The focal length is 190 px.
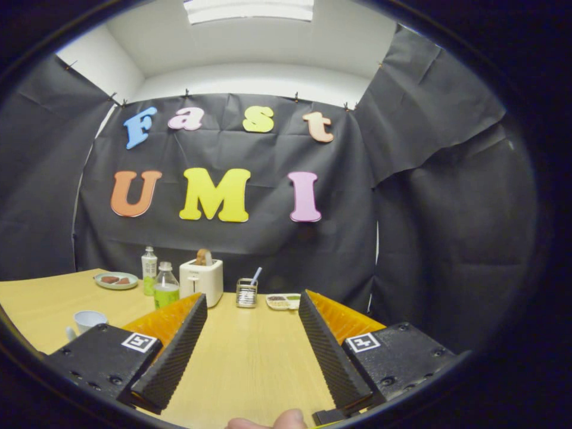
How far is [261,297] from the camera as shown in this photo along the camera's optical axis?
0.727 m

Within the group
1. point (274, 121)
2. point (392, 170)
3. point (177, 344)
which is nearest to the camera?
point (177, 344)

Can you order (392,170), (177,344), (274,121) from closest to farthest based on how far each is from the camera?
1. (177,344)
2. (392,170)
3. (274,121)

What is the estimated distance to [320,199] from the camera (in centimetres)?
95.6

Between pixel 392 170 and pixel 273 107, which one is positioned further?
pixel 273 107

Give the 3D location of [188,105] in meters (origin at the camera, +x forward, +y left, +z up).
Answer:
(0.959, 0.611, 0.859)

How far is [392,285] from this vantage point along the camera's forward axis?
2.461 ft

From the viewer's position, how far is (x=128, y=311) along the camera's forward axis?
0.345m

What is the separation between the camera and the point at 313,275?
0.879m

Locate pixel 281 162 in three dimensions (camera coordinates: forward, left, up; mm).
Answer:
(982, 17, 315)

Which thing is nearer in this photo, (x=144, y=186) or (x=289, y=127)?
(x=144, y=186)

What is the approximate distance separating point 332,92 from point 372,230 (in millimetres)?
1195

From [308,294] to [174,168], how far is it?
3.292 ft

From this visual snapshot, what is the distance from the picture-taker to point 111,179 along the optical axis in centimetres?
74.8

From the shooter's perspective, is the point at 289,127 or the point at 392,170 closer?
the point at 392,170

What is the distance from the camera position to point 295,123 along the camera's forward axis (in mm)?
1055

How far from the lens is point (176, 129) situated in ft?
2.964

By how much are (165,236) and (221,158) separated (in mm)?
541

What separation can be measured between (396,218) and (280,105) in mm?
1034

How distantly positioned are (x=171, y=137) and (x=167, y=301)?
3.323 ft

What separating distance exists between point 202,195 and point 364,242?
2.809 feet

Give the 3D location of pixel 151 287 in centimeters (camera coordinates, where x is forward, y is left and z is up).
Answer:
(53.4, 49.2, -31.7)

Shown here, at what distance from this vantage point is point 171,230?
79.5 cm
